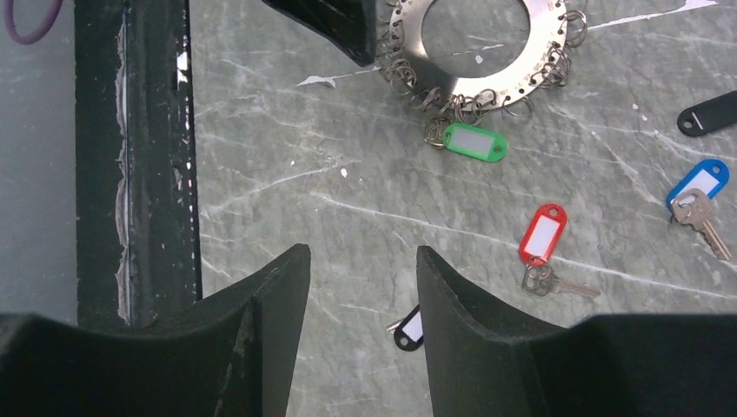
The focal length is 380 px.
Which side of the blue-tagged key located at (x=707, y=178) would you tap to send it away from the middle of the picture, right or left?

left

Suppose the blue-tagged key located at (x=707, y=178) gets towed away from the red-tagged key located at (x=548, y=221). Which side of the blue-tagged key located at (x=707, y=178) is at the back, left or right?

left

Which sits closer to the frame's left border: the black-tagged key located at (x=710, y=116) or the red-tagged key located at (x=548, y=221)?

the red-tagged key

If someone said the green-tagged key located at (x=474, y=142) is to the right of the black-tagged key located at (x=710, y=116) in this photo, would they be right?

no

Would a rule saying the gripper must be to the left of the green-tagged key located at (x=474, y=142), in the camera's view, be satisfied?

yes

